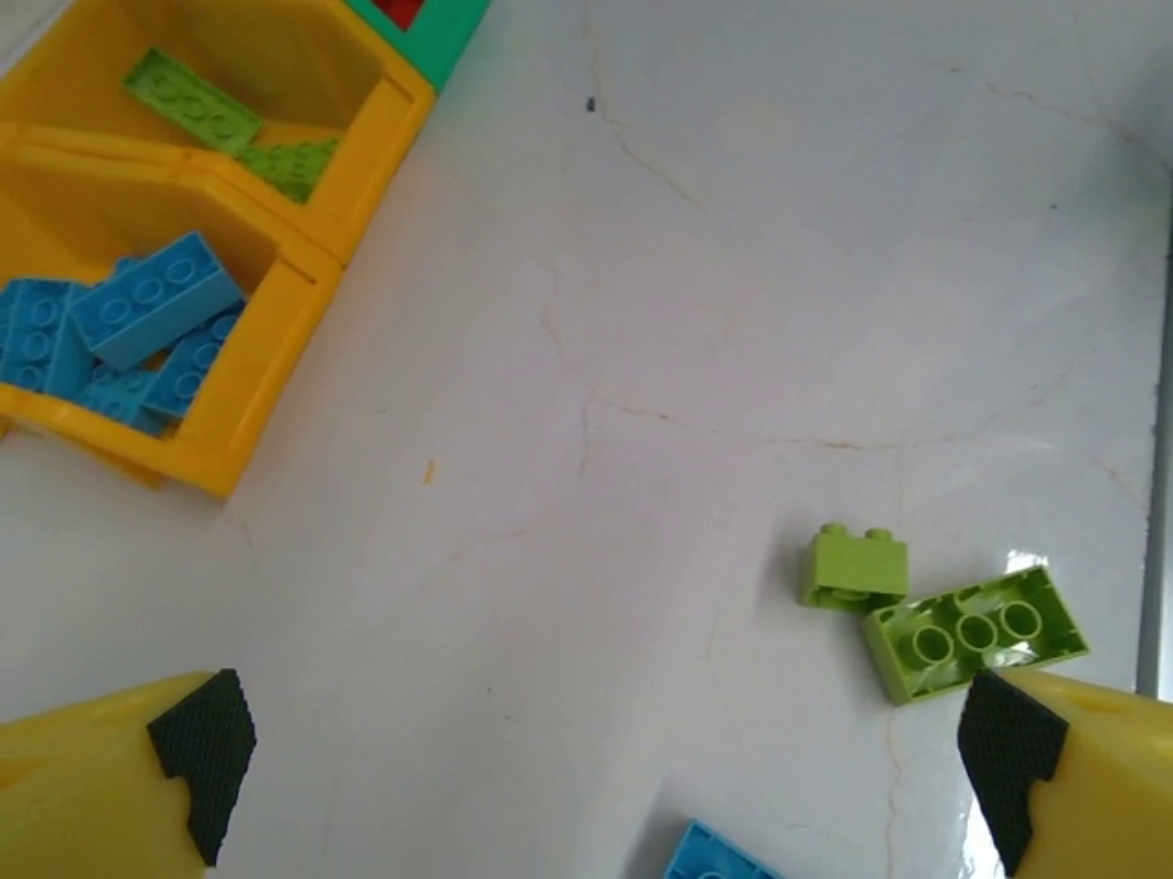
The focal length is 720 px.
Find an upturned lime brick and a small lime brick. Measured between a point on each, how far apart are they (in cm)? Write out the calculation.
Upturned lime brick: at (972, 632), depth: about 25.2 cm
Small lime brick: at (853, 564), depth: about 25.0 cm
Difference in the image plane: about 4.9 cm
Depth difference = 25.2 - 25.0 = 0.2 cm
Straight-line distance = sqrt(difference in the image plane^2 + depth difference^2) = sqrt(4.9^2 + 0.2^2) = 4.9 cm
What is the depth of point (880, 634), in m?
0.249
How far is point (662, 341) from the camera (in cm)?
33.5
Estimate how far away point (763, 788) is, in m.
0.249
